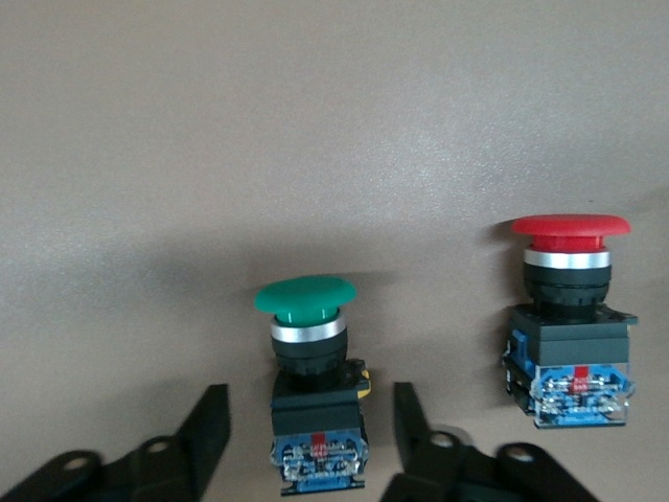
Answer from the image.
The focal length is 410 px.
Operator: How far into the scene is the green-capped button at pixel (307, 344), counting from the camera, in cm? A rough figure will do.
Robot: I'd estimate 14 cm.
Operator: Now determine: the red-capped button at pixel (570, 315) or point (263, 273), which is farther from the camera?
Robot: Point (263, 273) is the more distant one.
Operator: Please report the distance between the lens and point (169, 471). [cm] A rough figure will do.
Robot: Estimated at 10 cm.
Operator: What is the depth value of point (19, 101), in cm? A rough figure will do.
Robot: Roughly 16 cm.
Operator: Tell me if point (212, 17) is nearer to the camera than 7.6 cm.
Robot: No.
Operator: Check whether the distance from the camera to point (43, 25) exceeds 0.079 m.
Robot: Yes.
